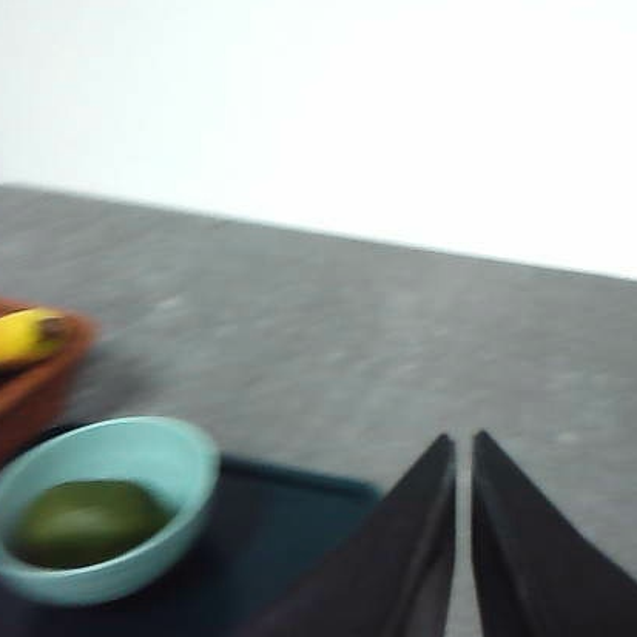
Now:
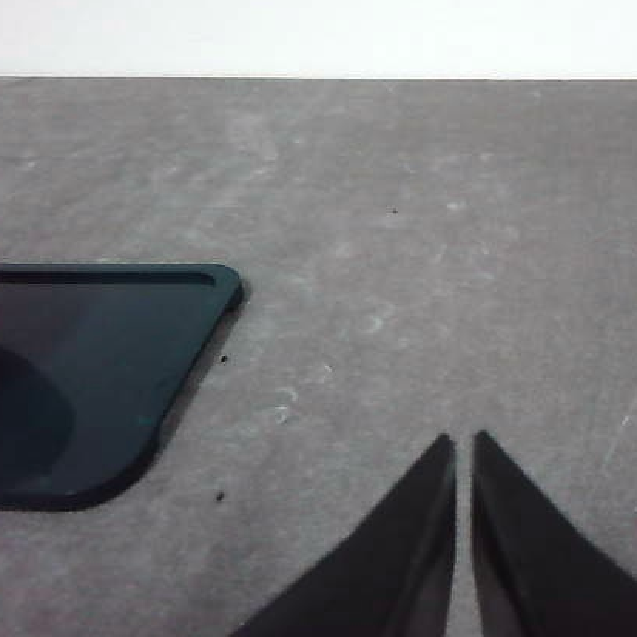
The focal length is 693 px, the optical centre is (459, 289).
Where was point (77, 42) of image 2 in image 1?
[270, 199]
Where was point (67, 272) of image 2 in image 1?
[254, 467]
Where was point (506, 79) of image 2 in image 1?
[629, 278]
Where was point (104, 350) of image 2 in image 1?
[279, 561]
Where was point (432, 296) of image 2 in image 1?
hidden
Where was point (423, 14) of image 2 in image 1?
[561, 217]
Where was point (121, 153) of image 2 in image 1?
[297, 327]
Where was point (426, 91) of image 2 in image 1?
[555, 284]
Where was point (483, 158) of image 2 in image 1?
[597, 380]
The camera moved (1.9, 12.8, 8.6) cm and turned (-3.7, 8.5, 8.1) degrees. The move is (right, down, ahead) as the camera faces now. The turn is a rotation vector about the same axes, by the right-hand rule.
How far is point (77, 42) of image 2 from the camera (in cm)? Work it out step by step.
In image 1: (270, 199)
Lens distortion: small
With the camera's turn undone = (270, 199) rotated by (3.7, -8.5, -8.1) degrees = (137, 184)
Disparity in y = 184 - 42 = 142 px
Pixels from centre = 184 - 289 = -105 px
Depth = (focal length * move down - pixels from centre * move ahead) / disparity = (693 * 12.8 - (-105) * 8.6) / 142 = (8870.4 - (-903)) / 142 = 9773.4 / 142 = 68.8 cm
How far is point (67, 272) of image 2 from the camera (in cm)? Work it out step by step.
In image 1: (254, 467)
Lens distortion: small
With the camera's turn undone = (254, 467) rotated by (3.7, -8.5, -8.1) degrees = (167, 464)
Disparity in y = 464 - 272 = 192 px
Pixels from centre = 464 - 289 = 175 px
Depth = (focal length * move down - pixels from centre * move ahead) / disparity = (693 * 12.8 - 175 * 8.6) / 192 = (8870.4 - 1505) / 192 = 7365.4 / 192 = 38.4 cm
